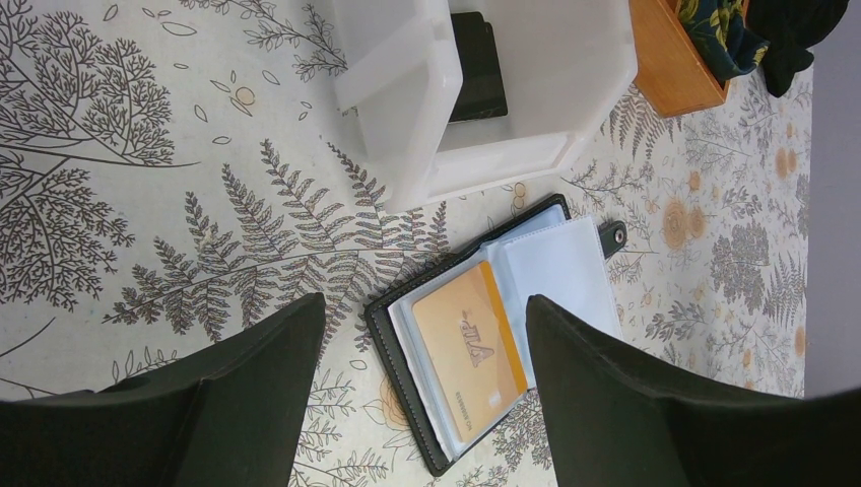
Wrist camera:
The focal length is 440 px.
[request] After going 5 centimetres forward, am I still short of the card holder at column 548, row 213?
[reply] yep
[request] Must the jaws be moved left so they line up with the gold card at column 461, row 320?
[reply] nope
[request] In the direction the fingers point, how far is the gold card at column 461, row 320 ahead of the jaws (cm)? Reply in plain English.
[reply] 3.7 centimetres ahead.
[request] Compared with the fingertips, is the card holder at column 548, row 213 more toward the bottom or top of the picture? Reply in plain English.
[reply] The card holder at column 548, row 213 is nearer the top of the picture than the fingertips.
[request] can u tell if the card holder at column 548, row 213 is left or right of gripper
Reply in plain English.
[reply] Going by the photo, right.
